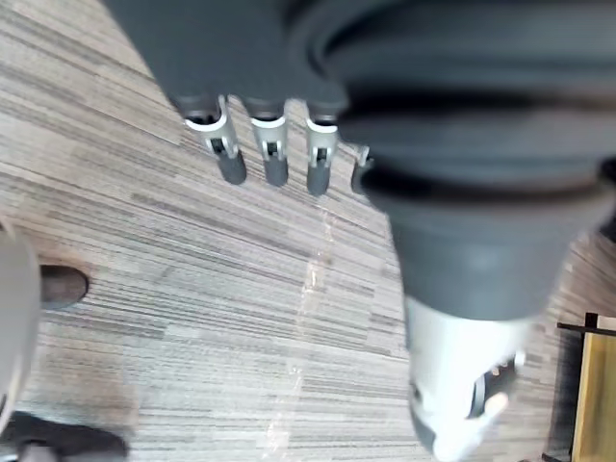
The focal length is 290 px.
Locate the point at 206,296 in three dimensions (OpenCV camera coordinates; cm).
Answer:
(-23.2, 12.1, 62.1)

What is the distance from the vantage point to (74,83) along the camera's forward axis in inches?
19.87

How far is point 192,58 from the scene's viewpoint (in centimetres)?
8.2

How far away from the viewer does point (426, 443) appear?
0.165 m

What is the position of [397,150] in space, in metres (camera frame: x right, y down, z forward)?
(0.023, -0.025, 0.081)

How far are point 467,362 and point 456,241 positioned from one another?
0.062m

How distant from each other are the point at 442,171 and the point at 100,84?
66.8cm

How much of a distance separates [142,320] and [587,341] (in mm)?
1743

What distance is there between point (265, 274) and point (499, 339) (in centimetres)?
60.7

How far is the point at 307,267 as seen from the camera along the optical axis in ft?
2.451

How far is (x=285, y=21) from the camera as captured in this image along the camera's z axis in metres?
0.064

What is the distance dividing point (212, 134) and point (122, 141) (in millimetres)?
526

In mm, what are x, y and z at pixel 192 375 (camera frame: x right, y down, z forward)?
(-255, 283, 607)

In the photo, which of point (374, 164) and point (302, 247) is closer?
point (374, 164)

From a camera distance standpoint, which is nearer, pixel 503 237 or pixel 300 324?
pixel 503 237

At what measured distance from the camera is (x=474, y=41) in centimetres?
5.7

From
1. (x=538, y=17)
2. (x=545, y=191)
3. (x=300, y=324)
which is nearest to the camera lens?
(x=538, y=17)

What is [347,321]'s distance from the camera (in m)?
0.810

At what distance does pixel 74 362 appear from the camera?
50.7 centimetres

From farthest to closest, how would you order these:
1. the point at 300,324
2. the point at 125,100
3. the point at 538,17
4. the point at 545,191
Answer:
the point at 300,324 → the point at 125,100 → the point at 545,191 → the point at 538,17

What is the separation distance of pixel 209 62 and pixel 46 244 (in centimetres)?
59.0

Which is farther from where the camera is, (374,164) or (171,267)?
(171,267)

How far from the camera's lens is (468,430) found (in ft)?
0.467
